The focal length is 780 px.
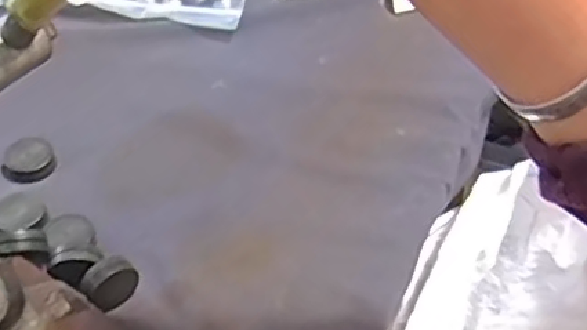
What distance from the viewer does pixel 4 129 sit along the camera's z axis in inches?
22.12

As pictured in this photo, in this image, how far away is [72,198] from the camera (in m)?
0.526

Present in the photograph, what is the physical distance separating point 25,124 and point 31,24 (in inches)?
9.97

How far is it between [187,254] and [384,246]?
0.416 ft

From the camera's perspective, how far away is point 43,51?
35.9 centimetres

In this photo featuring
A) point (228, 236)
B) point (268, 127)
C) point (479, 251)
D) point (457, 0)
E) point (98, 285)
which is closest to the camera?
point (457, 0)

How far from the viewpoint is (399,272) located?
487 mm

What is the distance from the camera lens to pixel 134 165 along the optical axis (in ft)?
1.821

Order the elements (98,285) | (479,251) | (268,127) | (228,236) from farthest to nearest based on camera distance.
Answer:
(479,251)
(268,127)
(228,236)
(98,285)

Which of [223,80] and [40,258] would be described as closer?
[40,258]

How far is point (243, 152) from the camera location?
56.6cm

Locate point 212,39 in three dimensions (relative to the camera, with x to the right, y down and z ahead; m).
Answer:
(-0.068, -0.105, 0.656)

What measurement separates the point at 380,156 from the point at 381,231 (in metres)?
0.069

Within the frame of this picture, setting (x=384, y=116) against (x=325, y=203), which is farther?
(x=384, y=116)

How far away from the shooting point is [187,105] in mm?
601

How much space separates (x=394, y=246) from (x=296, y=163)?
9.9 cm

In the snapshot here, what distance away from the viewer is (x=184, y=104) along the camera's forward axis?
1.973ft

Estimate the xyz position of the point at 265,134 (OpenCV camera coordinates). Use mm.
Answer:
(-20, -22, 576)

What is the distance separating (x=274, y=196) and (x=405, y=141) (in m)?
0.108

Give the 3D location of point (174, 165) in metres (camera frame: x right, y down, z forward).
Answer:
(-0.084, 0.000, 0.557)

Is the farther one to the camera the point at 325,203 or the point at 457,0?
the point at 325,203

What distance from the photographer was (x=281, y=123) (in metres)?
0.586

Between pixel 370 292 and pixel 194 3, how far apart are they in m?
0.319
